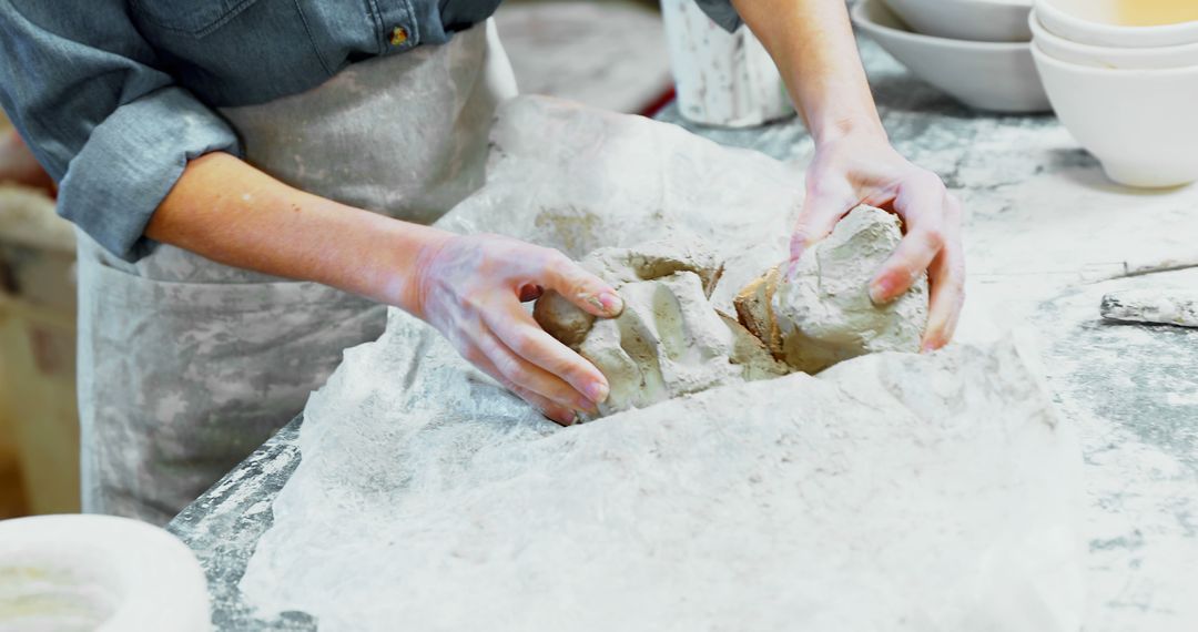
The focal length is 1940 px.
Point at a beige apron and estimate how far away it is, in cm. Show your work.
Location: (259, 328)
Edge pixels: (83, 497), (489, 23)
Apparent span = sqrt((489 - 83)^2 + (497 - 23)^2) = 624 px
Actual span: about 43.1 cm
Distance from the camera = focal length * actual span / apparent span = 1940 * 43.1 / 624 = 134.0 cm
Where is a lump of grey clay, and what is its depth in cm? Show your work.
Location: (658, 328)
Edge pixels: (545, 295), (788, 371)
Apparent span = sqrt((788 - 545)^2 + (371 - 295)^2) = 255 px
Actual span: about 14.6 cm
Distance from the camera = focal length * actual span / apparent span = 1940 * 14.6 / 255 = 111.1 cm
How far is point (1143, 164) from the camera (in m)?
1.386
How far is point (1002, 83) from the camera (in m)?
1.538
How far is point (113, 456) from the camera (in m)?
1.391
